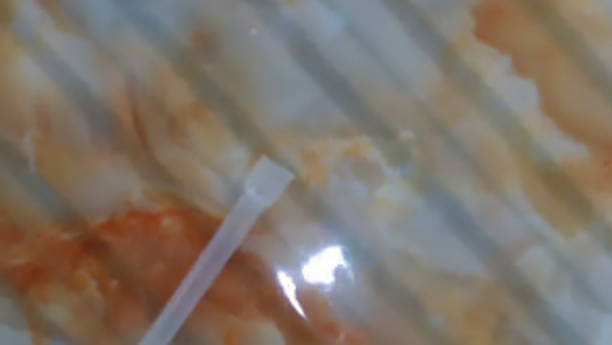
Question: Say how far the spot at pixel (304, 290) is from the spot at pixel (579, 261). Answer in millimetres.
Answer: 116mm

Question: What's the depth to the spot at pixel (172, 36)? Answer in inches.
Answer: 14.9in

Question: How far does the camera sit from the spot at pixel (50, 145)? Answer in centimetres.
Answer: 38.1cm

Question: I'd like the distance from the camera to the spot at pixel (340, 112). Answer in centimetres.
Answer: 39.2cm

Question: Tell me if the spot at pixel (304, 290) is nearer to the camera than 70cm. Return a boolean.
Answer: true

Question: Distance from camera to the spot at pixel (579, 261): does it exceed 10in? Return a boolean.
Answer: true

